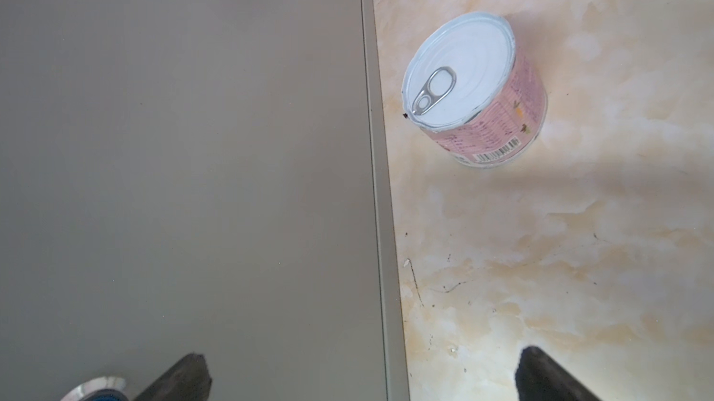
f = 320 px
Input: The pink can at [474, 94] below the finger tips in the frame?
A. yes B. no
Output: B
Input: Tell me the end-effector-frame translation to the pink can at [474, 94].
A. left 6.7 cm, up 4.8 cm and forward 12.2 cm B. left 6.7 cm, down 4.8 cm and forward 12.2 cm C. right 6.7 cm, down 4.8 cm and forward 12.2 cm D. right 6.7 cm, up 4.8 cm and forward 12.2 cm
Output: D
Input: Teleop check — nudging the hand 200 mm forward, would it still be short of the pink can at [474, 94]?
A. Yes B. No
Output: B
